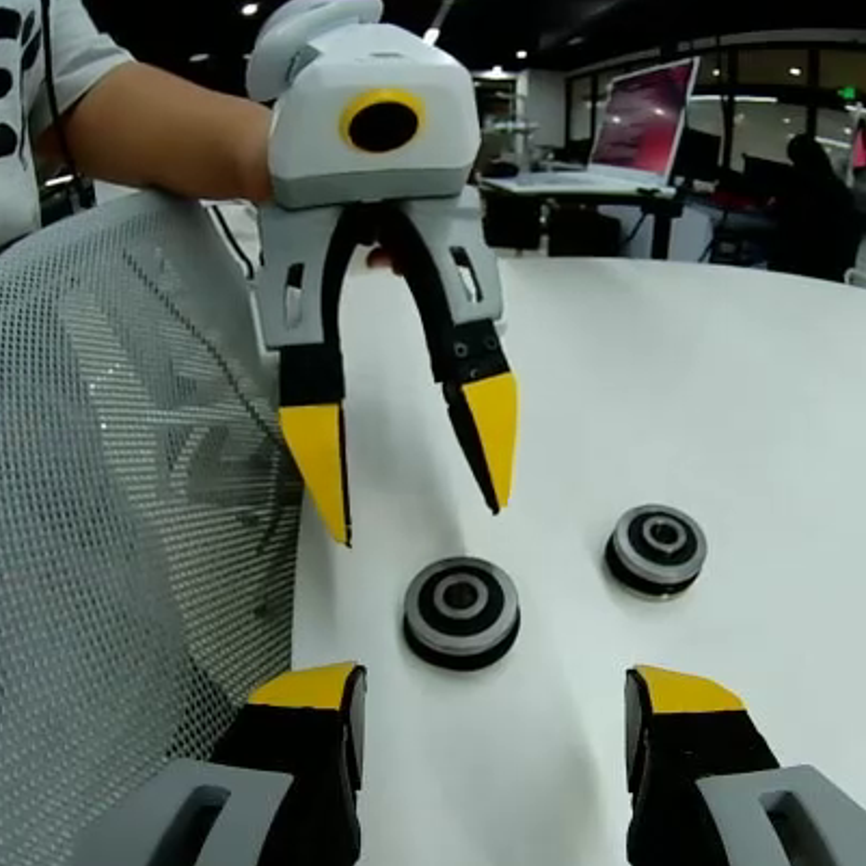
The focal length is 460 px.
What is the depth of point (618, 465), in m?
0.248
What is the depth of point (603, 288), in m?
0.509
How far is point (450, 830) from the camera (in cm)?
10.4
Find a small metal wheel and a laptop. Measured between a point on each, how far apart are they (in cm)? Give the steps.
Small metal wheel: pixel (458, 601), depth: about 15.7 cm
Laptop: pixel (646, 104), depth: about 60.4 cm
Difference in the image plane: about 70.5 cm
Depth difference = 60.4 - 15.7 = 44.7 cm
Distance = sqrt(difference in the image plane^2 + depth difference^2) = sqrt(70.5^2 + 44.7^2) = 83.5 cm
